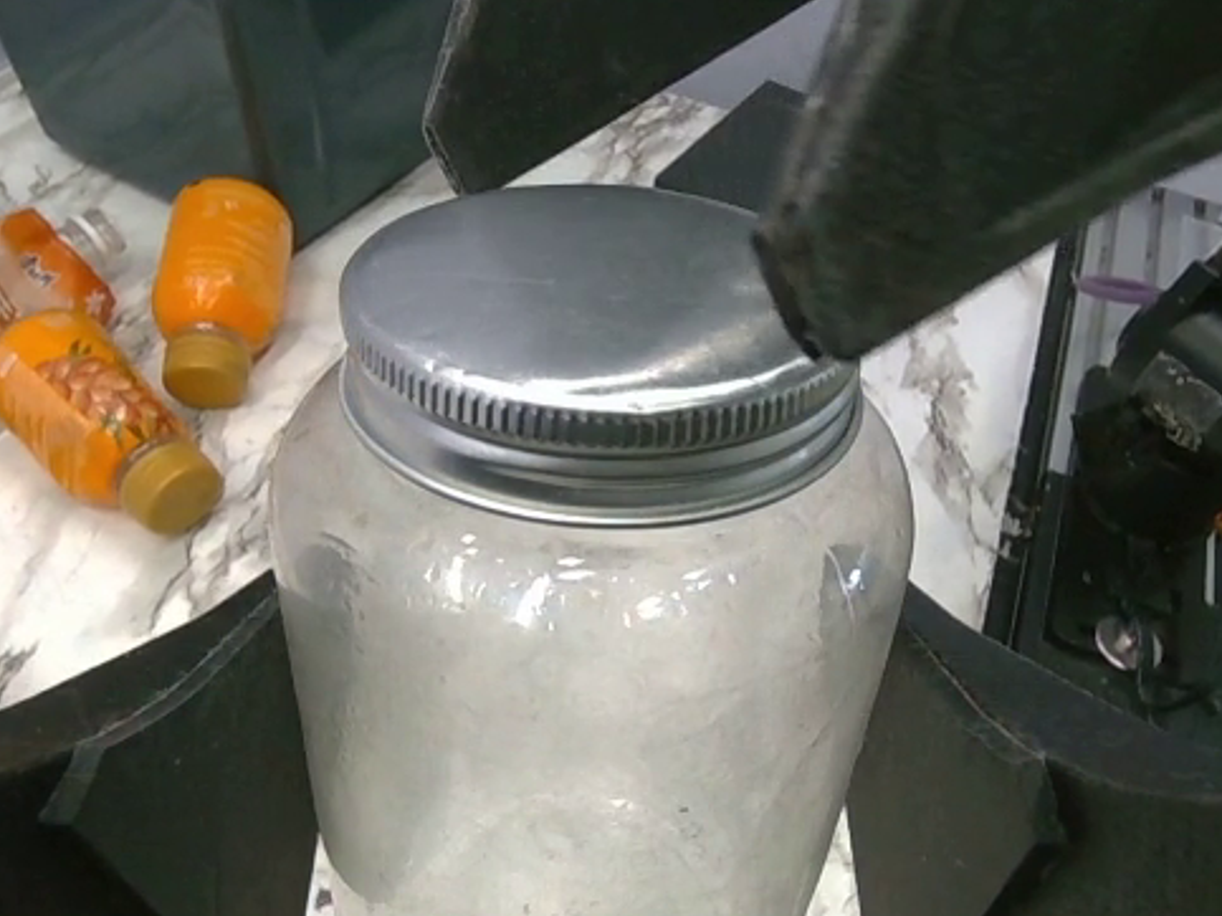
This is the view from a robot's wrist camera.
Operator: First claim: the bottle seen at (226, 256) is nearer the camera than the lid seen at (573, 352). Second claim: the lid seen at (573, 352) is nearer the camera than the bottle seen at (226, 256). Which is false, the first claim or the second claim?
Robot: the first claim
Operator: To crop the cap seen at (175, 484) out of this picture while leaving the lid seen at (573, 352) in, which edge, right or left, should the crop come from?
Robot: left
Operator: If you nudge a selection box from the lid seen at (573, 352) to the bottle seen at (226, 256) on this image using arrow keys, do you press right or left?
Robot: left
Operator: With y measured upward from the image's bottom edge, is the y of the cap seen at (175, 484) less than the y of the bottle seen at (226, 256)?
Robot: yes
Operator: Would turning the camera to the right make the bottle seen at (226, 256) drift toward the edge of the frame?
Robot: yes
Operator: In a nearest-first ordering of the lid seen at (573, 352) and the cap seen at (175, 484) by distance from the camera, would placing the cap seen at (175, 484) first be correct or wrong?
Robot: wrong
